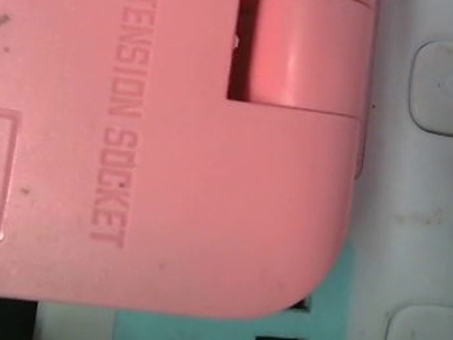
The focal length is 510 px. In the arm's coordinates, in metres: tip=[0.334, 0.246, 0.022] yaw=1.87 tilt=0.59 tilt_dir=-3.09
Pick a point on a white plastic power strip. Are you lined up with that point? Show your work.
White plastic power strip: at (438, 288)
Spot straight below the gripper: (288, 276)
Gap right in the picture ≈ 0.020 m
Gap up in the picture ≈ 0.002 m
Picture right, in the arm's axes = (cos(yaw), sin(yaw)) = (cos(1.87), sin(1.87)) = (-0.295, 0.956)
Picture up, in the arm's axes = (-sin(yaw), cos(yaw)) = (-0.956, -0.295)
Move = gap right × picture right + gap up × picture up = 0.020 × (-0.295, 0.956) + 0.002 × (-0.956, -0.295) = (-0.008, 0.019) m
Target = tip + move = (0.334, 0.246) + (-0.008, 0.019) = (0.326, 0.265) m
Distance to move = √((-0.008)² + 0.019²) = 0.021 m
Lined up (within 0.02 m)? 0.021 ≥ 0.02, so no
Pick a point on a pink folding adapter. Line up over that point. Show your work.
Pink folding adapter: at (117, 112)
Spot straight below the gripper: (288, 276)
Gap right in the picture ≈ -0.025 m
Gap up in the picture ≈ 0.028 m
Picture right, in the arm's axes = (cos(yaw), sin(yaw)) = (cos(1.87), sin(1.87)) = (-0.295, 0.956)
Picture up, in the arm's axes = (-sin(yaw), cos(yaw)) = (-0.956, -0.295)
Move = gap right × picture right + gap up × picture up = -0.025 × (-0.295, 0.956) + 0.028 × (-0.956, -0.295) = (-0.019, -0.032) m
Target = tip + move = (0.334, 0.246) + (-0.019, -0.032) = (0.315, 0.214) m
Distance to move = √((-0.019)² + (-0.032)²) = 0.037 m
Lined up before moving (within 0.02 m)? 0.037 ≥ 0.02, so no
